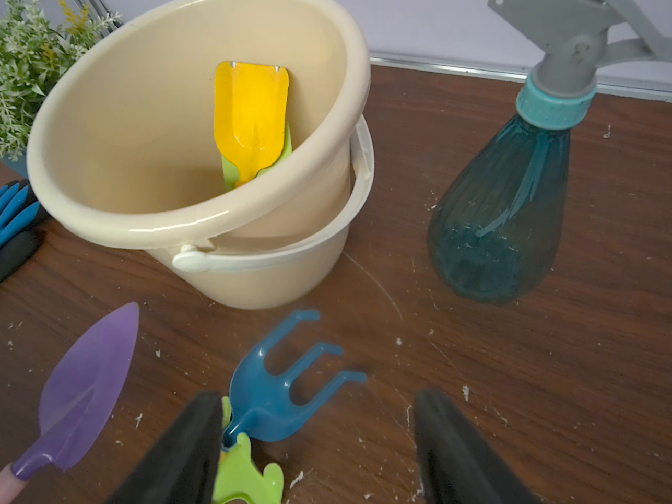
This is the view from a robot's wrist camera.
gap between jaw tips and the yellow trowel? Round it. Say it as you would aloud.
Answer: Eleven inches.
Should the hand be moved left or right to match up with the cream bucket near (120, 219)?
Answer: Left.
How far the fingers are from the potted plant? Round it. Say it as you would aloud.
Answer: Fourteen inches.
How far does the arm still need to advance before the fingertips are even with the teal spray bottle? Round it. Say it as you would aloud.
Answer: Five inches.
Is the gripper currently to the right of the teal spray bottle, so that it must move left? Return a boolean.
Answer: False
How far ahead, along the approach direction, is the cream bucket from the gripper fingers? Round it. Say it as you would aloud.
Answer: Four inches.
